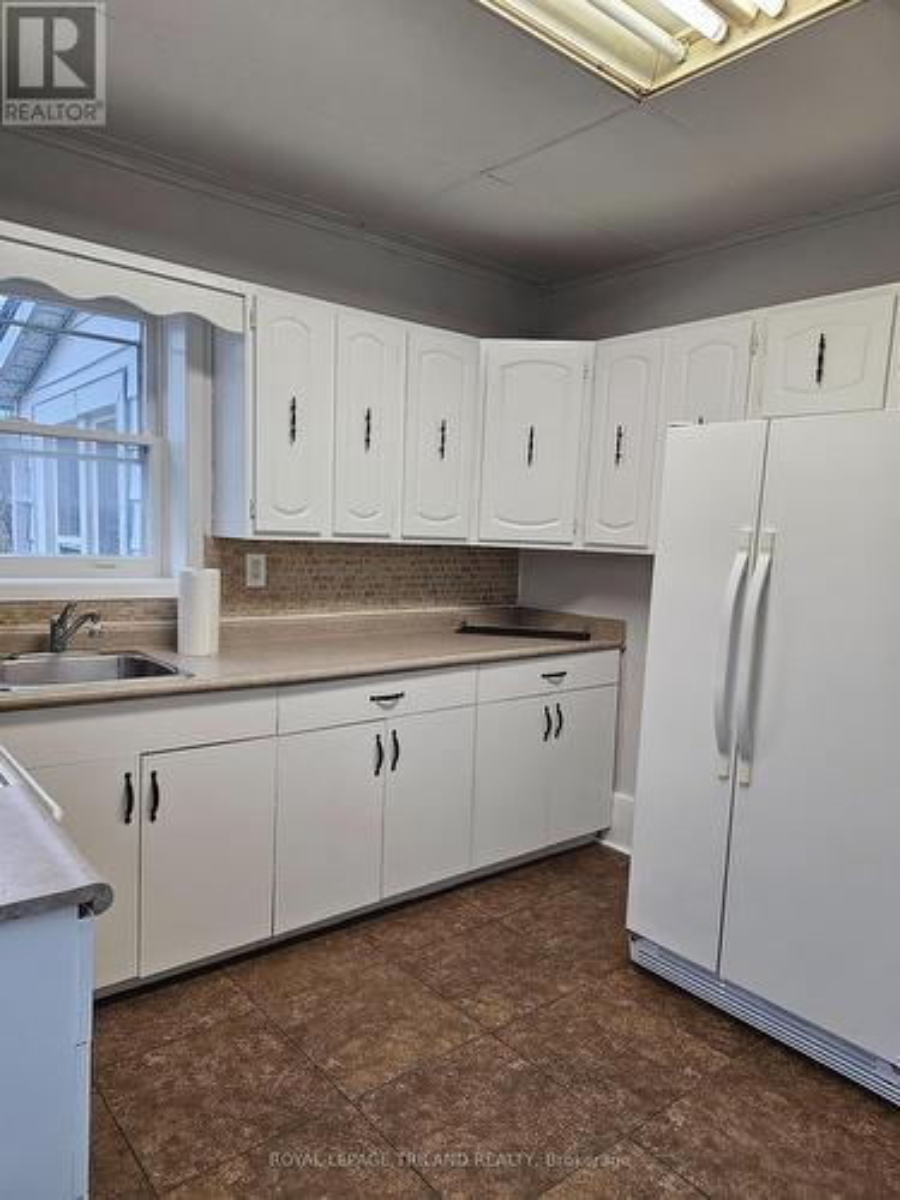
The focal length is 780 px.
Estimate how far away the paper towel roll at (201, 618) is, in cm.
253.5
